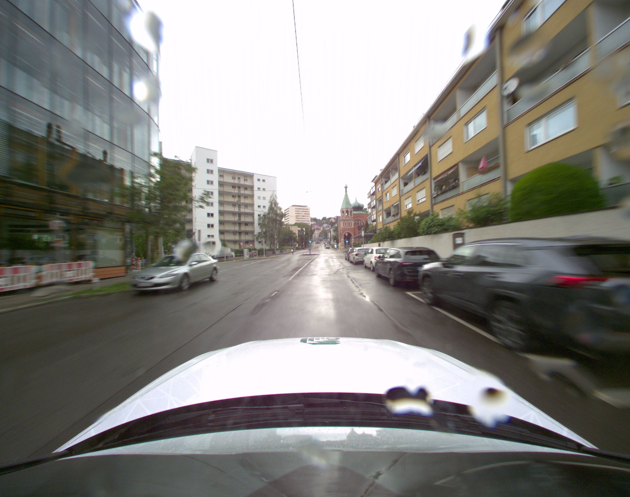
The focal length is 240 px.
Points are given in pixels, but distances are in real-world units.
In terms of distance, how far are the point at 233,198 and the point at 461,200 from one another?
214 feet

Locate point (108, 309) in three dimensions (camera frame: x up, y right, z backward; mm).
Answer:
(-1836, -6327, -7442)

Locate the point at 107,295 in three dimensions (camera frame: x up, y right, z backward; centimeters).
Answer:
(-178, -795, -930)

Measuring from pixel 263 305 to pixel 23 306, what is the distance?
803cm

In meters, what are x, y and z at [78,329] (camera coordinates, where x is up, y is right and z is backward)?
(-1.77, -5.22, -5.39)

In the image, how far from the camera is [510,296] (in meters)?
3.49

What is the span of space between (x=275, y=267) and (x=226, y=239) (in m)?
55.5

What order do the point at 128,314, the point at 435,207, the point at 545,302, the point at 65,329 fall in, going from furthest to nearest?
1. the point at 435,207
2. the point at 128,314
3. the point at 65,329
4. the point at 545,302

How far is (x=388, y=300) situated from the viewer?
7358mm

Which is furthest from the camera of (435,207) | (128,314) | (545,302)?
(435,207)

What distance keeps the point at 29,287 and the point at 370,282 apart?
13.4 m

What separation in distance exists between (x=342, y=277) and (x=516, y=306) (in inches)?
381

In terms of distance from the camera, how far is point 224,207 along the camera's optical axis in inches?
2780

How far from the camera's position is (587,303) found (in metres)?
2.76

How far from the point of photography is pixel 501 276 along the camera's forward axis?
3.77m

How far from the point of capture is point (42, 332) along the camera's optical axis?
547 centimetres

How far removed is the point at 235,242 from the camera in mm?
70821

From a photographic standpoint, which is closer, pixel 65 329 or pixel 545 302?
pixel 545 302

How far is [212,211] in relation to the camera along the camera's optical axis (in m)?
61.4

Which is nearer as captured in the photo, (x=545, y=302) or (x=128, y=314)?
(x=545, y=302)

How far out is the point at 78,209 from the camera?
36.6 ft

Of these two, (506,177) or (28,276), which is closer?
(28,276)

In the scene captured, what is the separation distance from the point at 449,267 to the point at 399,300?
2.24 meters
